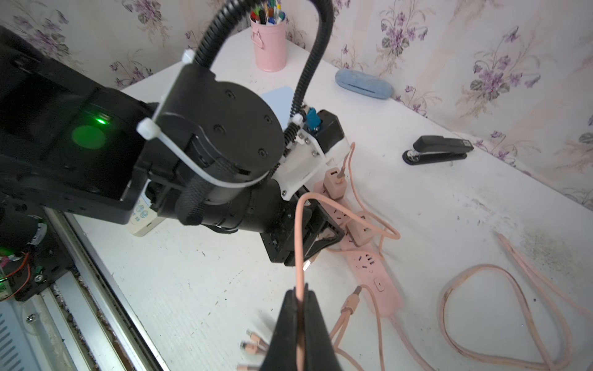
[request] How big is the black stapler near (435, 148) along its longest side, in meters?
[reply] about 0.143 meters
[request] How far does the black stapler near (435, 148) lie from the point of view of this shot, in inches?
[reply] about 17.1 inches
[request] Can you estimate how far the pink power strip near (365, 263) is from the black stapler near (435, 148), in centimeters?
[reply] about 27.8 centimeters
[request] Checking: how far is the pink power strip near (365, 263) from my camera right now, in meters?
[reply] about 0.336 meters
